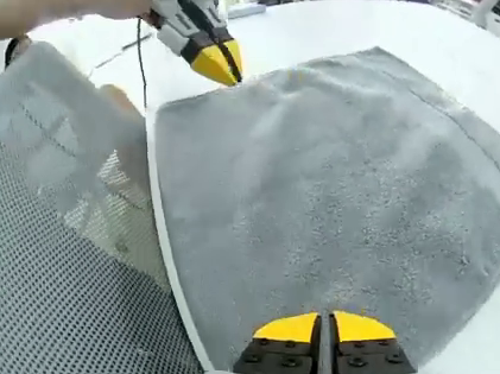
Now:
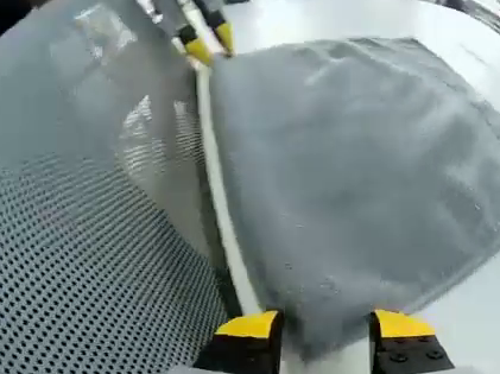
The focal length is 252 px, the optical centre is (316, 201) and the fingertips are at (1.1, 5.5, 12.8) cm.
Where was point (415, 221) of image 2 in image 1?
[398, 282]
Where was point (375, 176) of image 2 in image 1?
[348, 237]
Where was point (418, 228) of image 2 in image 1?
[403, 289]
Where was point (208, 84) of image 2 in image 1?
[154, 146]
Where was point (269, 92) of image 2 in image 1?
[215, 149]
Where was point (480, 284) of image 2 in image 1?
[485, 322]
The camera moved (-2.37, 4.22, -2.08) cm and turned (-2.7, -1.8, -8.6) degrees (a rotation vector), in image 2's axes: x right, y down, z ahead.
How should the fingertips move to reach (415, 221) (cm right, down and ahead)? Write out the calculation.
Match in image 1: (398, 282)
Lens distortion: too large to triangulate
Depth ~ 17.7 cm
Right of the camera ~ 7.3 cm
Down from the camera ~ 1.5 cm
Offset = (right, down, depth) - fingertips = (7.3, 1.5, 17.7) - (1.1, 5.5, 12.8) = (6.2, -4.0, 4.9) cm
Is that point where the fingertips would close? no
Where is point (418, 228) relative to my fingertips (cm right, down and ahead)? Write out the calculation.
Match in image 1: (403, 289)
Lens distortion: too large to triangulate
Depth ~ 17.4 cm
Right of the camera ~ 7.5 cm
Down from the camera ~ 2.0 cm
Offset = (right, down, depth) - fingertips = (7.5, 2.0, 17.4) - (1.1, 5.5, 12.8) = (6.4, -3.5, 4.6) cm
Is that point where the fingertips would close? no
